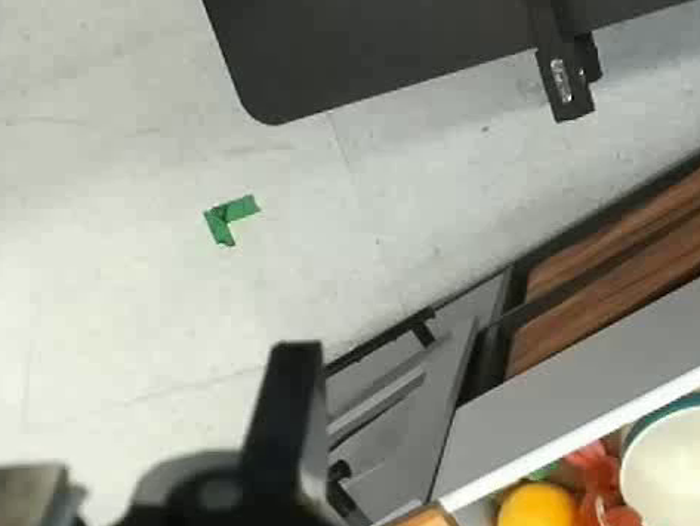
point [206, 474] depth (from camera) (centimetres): 12
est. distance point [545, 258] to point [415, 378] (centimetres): 26
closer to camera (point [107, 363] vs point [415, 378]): point [415, 378]
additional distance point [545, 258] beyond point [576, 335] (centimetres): 31
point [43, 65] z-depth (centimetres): 137
